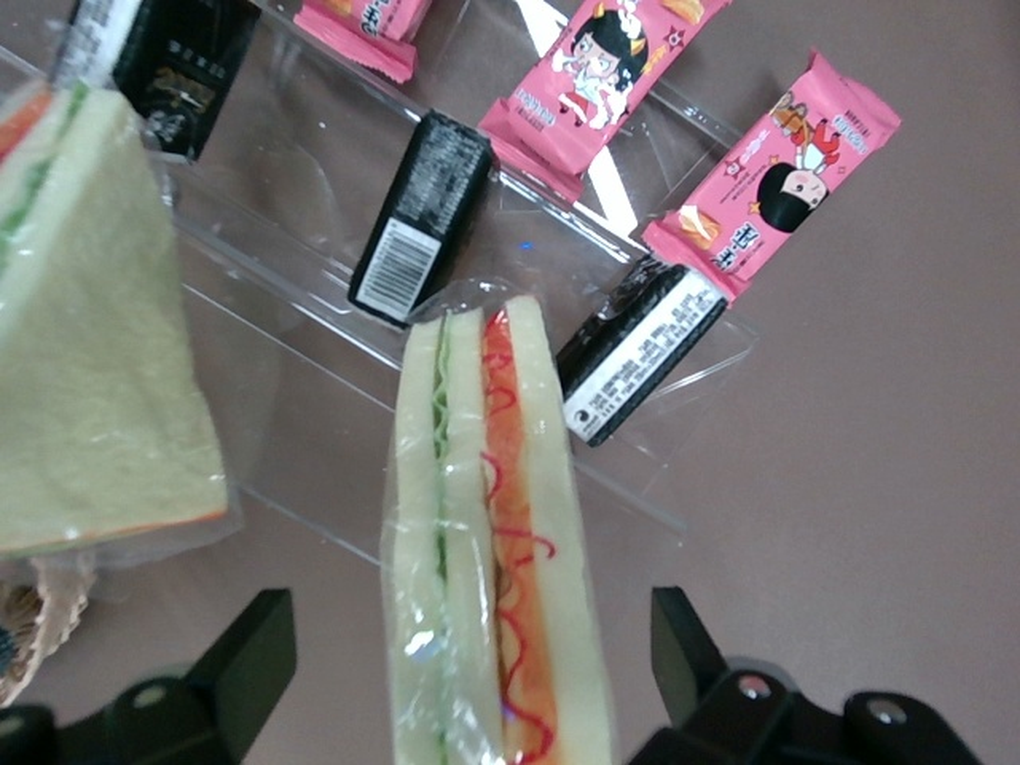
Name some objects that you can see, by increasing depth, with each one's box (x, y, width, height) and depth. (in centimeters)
wrapped sandwich: [384, 298, 230, 467], 14.8 cm
wrapped sandwich: [0, 86, 226, 470], 17.3 cm
black snack packet: [349, 112, 145, 215], 21.2 cm
black snack packet: [53, 0, 208, 161], 21.8 cm
black snack packet: [556, 257, 171, 189], 21.8 cm
pink snack packet: [480, 0, 252, 204], 27.1 cm
pink snack packet: [642, 51, 258, 252], 27.5 cm
clear plastic tray: [0, 0, 754, 528], 34.8 cm

